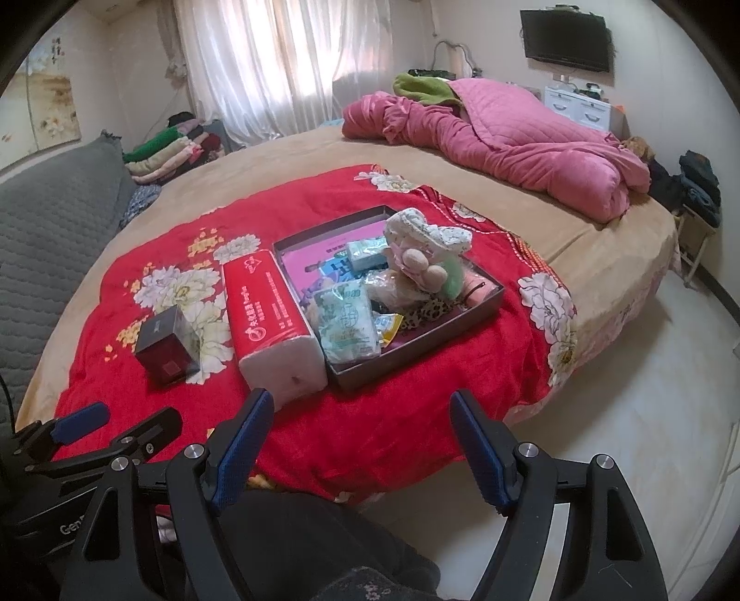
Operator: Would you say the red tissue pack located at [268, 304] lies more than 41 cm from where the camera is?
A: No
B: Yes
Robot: A
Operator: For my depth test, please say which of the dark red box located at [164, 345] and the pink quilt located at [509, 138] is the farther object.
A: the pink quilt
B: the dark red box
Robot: A
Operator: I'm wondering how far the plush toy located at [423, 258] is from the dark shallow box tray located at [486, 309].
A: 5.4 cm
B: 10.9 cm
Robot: B
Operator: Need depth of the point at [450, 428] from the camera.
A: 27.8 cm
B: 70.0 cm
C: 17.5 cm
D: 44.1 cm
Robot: A
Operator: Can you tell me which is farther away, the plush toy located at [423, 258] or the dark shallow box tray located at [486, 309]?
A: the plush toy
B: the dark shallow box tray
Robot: B
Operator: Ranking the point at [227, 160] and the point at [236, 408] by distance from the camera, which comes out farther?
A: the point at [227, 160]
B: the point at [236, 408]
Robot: A
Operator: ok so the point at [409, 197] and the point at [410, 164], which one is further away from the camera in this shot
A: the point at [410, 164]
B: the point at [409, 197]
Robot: A
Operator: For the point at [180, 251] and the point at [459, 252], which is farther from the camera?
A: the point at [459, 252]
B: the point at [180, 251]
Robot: B
